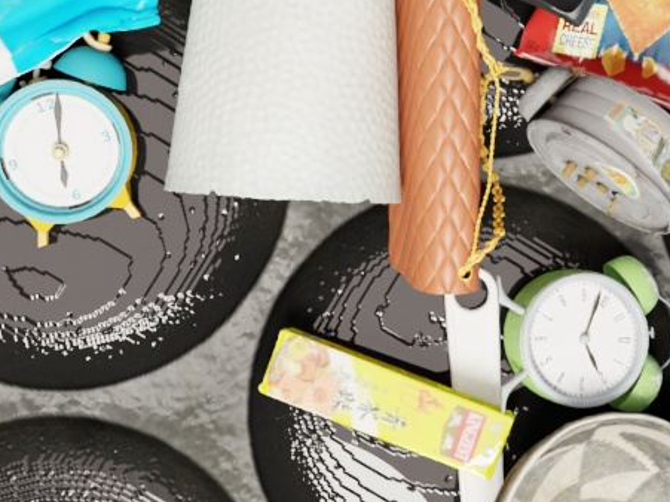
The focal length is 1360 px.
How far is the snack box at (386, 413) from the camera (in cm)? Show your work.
Edges: (269, 358), (504, 448)
Actual size ≈ 14.9 cm
Size in pixels = √((504 − 269)² + (448 − 358)²) = 252 px
Distance from the camera = focal length × actual size ÷ size in pixels = 1360 × 14.9 ÷ 252 = 80.4 cm
